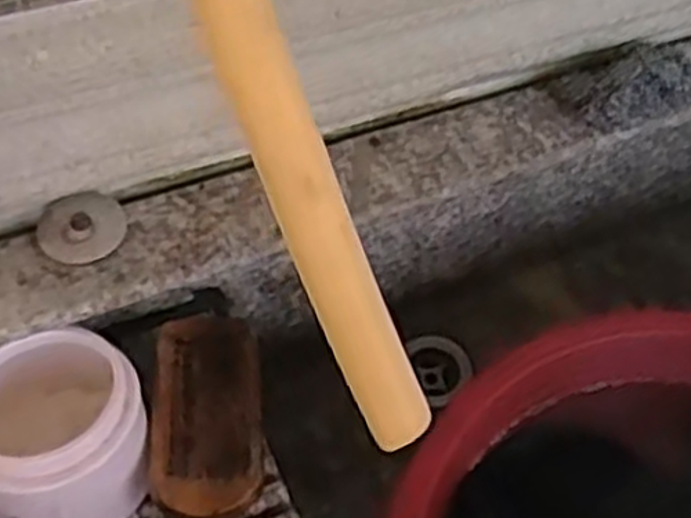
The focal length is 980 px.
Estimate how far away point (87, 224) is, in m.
0.536
